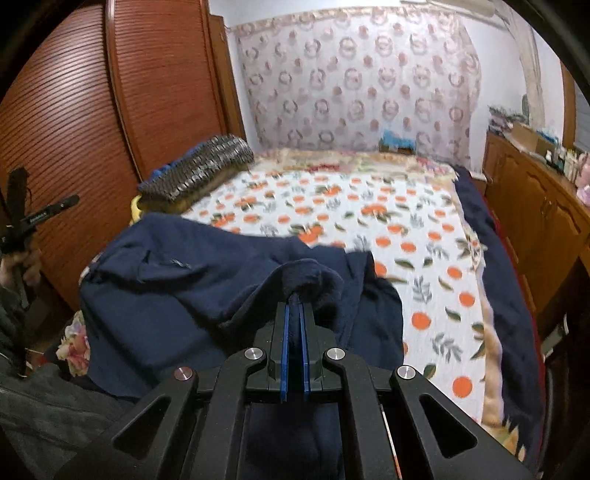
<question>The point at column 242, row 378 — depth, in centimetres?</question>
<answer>About 6.6 centimetres.</answer>
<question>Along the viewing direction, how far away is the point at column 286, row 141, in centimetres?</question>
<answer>About 213.4 centimetres.</answer>
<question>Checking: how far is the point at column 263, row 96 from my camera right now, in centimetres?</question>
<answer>About 186.5 centimetres.</answer>
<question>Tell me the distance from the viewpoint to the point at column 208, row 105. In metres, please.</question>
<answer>About 1.110 metres.</answer>
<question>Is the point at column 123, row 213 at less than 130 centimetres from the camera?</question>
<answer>Yes.</answer>
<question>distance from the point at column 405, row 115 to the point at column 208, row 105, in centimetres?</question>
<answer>About 151.7 centimetres.</answer>
